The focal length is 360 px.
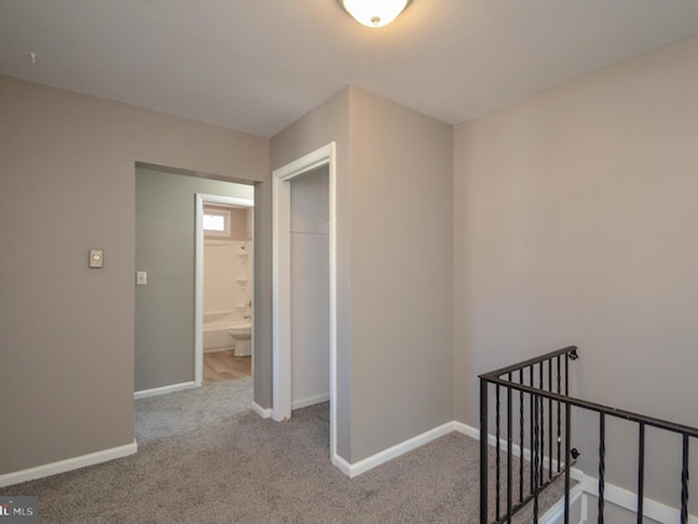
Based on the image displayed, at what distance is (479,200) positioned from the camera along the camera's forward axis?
104 inches

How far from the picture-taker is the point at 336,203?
7.43 feet

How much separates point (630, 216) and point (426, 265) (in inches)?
46.6

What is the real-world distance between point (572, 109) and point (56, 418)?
11.8 feet

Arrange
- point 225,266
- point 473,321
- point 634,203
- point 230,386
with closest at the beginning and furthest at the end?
point 634,203 → point 473,321 → point 230,386 → point 225,266

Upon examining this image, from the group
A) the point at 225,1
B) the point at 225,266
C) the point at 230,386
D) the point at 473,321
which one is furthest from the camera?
the point at 225,266

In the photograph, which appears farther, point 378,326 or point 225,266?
point 225,266

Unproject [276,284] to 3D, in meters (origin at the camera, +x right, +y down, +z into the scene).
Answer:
(-0.59, 0.19, 2.91)

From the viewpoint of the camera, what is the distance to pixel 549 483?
1.97 meters

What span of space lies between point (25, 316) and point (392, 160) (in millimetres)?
2389

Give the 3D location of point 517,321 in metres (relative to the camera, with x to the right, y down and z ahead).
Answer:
(1.12, 0.40, 2.41)

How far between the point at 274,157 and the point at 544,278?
2.19m

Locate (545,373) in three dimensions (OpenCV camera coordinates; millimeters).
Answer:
(1235, 703, 2266)

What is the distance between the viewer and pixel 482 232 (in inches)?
103

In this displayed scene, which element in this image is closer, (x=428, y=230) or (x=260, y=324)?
(x=428, y=230)

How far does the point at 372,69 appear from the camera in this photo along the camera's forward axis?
2.03m

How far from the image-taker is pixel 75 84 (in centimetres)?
215

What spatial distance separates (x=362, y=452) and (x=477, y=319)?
1.22 metres

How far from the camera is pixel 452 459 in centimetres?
231

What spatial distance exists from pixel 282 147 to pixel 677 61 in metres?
2.41

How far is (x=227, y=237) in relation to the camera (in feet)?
20.0

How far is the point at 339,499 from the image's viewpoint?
1904 millimetres

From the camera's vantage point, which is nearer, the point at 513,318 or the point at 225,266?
the point at 513,318
